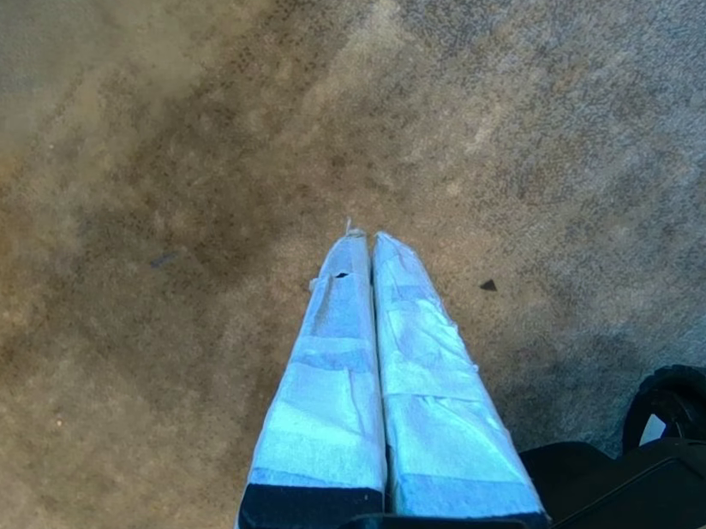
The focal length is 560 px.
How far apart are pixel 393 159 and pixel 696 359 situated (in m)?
0.34

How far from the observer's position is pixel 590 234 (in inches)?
19.73

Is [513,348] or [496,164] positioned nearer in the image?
[496,164]

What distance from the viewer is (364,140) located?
47.3 cm

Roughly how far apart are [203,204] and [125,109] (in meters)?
0.10

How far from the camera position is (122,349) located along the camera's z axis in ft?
1.66

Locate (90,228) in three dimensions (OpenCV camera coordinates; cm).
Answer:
(-23.4, -3.2, 47.7)

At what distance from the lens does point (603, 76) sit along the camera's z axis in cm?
47.0

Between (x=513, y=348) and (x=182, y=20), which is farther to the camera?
(x=513, y=348)

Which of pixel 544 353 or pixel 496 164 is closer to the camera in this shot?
pixel 496 164

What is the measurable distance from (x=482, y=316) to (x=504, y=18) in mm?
252

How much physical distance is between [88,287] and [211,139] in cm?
17.7

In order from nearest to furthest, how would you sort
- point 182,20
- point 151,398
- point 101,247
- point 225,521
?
point 182,20, point 101,247, point 151,398, point 225,521

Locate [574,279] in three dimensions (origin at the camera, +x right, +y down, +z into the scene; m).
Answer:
(0.197, 0.014, 0.511)

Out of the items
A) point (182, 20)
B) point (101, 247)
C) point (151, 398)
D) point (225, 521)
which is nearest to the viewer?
point (182, 20)

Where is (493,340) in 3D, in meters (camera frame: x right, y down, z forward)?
(0.129, 0.071, 0.521)

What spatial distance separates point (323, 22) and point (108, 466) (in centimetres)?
46.4

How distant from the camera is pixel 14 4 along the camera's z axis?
43.2 cm

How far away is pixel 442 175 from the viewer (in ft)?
1.58

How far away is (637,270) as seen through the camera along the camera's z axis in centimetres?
51.2

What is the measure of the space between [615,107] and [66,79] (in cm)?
45.7

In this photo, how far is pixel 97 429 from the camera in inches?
20.60

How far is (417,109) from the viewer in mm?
469
